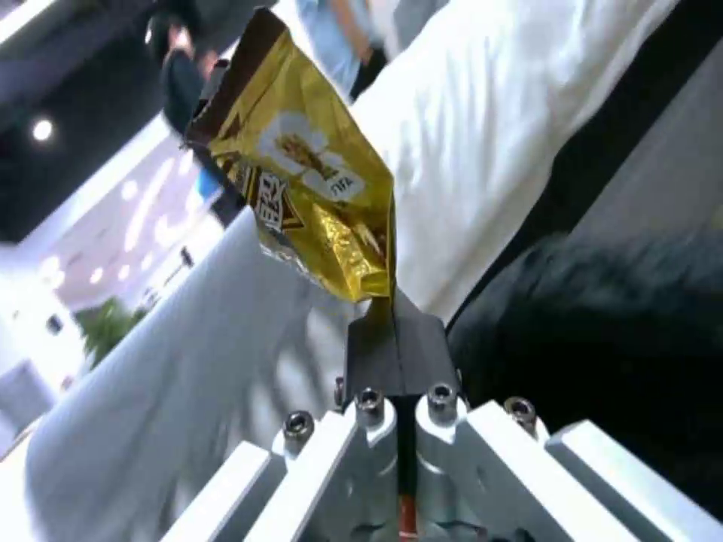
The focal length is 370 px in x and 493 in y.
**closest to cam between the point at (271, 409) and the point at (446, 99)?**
the point at (271, 409)

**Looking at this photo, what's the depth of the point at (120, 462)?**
44.3cm

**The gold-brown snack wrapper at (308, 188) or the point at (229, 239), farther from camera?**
the point at (229, 239)

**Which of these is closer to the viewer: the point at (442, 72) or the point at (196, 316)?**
the point at (196, 316)

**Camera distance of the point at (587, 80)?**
57.3cm

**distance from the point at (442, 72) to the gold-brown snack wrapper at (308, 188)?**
48.0cm

